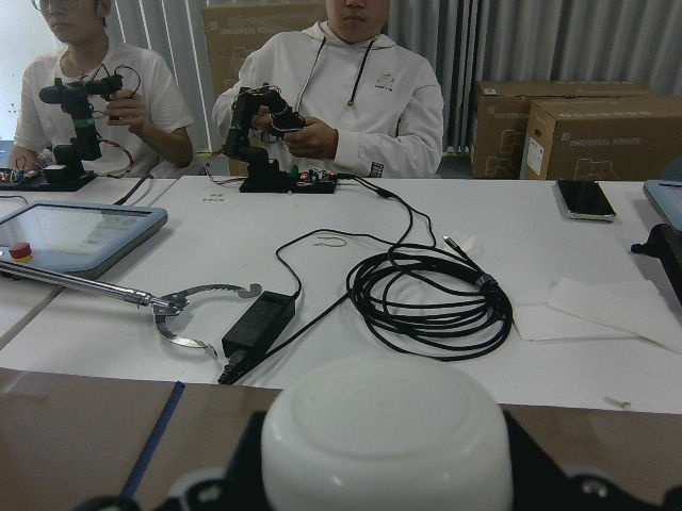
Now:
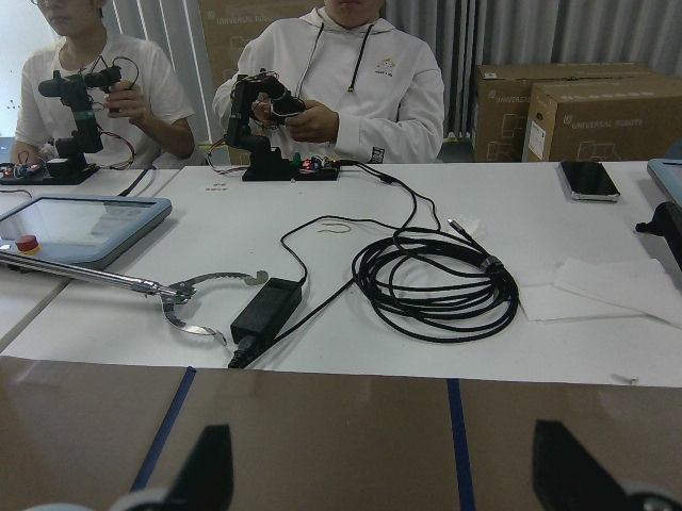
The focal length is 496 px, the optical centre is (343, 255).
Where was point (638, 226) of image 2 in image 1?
[634, 247]
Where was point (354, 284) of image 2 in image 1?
[348, 300]
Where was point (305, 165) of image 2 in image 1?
[302, 178]
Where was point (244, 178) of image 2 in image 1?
[241, 189]
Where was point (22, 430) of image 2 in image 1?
[6, 443]
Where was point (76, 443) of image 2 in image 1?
[60, 457]
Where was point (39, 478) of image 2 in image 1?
[21, 493]
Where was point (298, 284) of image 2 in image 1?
[292, 298]
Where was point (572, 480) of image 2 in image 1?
on the gripper
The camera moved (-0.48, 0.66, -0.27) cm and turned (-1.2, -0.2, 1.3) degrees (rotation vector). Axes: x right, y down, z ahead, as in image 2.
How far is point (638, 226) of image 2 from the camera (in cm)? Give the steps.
In image 1: (634, 247)
Lens distortion: small
Without the rotation = (634, 247) rotated by (1.2, 0.2, -1.3) degrees = (636, 230)
Disparity in y = 230 − 226 = 4 px, too small to triangulate
Depth by eye ≈ 78.8 cm
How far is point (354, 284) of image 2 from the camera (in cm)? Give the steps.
In image 1: (348, 300)
Lens distortion: small
Without the rotation = (348, 300) rotated by (1.2, 0.2, -1.3) degrees = (351, 289)
Disparity in y = 289 − 284 = 5 px, too small to triangulate
Depth by eye ≈ 69.7 cm
